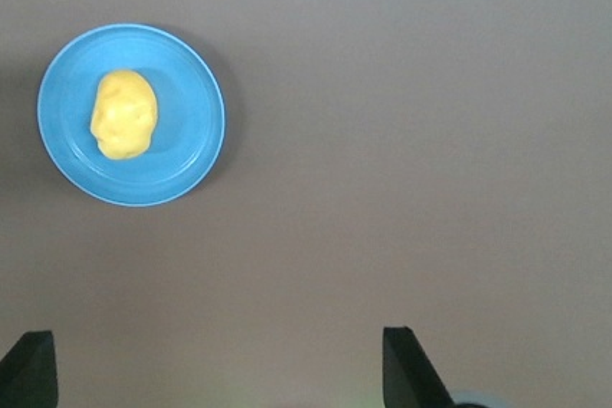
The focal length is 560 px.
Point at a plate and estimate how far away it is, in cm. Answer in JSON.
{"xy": [187, 140], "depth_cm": 60.8}
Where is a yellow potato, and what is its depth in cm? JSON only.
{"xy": [124, 119], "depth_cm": 55.0}
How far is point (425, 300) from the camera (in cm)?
67.3
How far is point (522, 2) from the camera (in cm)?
57.2
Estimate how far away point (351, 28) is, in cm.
58.4
